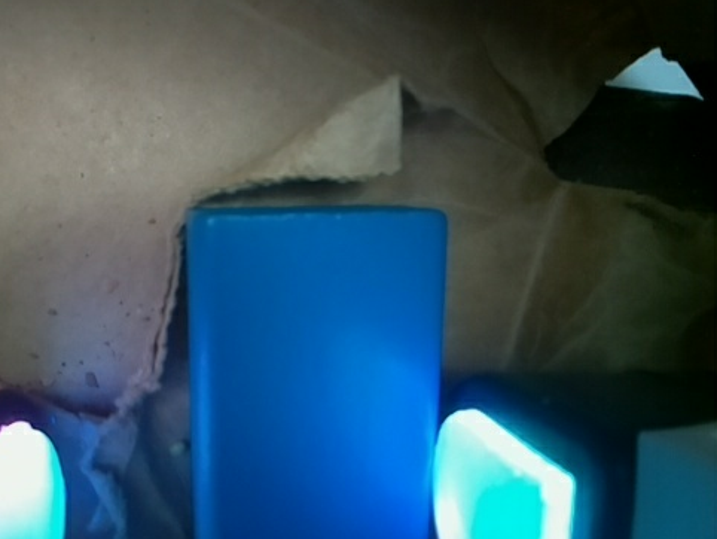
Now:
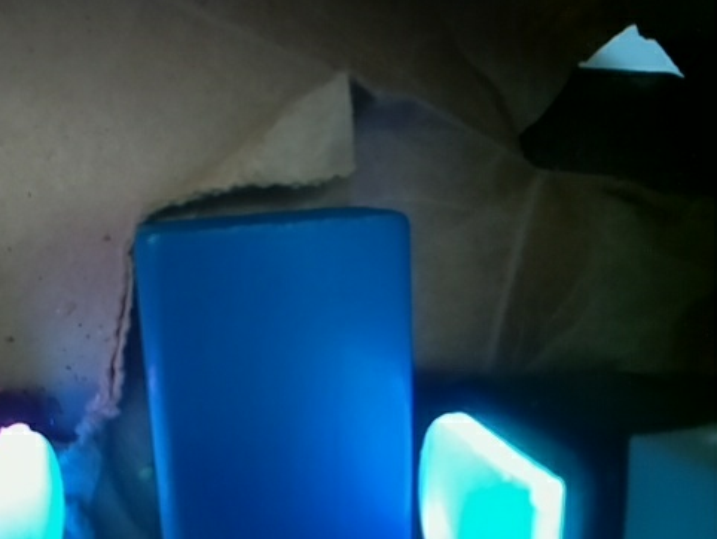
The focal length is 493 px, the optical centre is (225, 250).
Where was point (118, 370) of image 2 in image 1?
[161, 346]
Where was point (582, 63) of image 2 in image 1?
[608, 81]
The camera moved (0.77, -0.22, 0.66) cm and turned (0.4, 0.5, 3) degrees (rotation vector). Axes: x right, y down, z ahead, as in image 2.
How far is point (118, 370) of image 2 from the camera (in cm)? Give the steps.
Same point in image 1: (161, 346)
Lens distortion: small
Corrected for the turn = (161, 346) rotated by (-0.4, -0.5, -3) degrees = (162, 353)
Shift in x = 162 − 118 = 44 px
Pixels from centre = 162 − 225 = -63 px
Depth = (focal length × move right − pixels from centre × move ahead) / shift = (493 × 0.77 − (-63) × 0.66) / 44 = (379.61 − (-41.58)) / 44 = 421.19 / 44 = 9.6 cm
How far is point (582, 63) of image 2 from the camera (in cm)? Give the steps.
Same point in image 1: (608, 81)
Lens distortion: too large to triangulate
Depth ≈ 8.5 cm
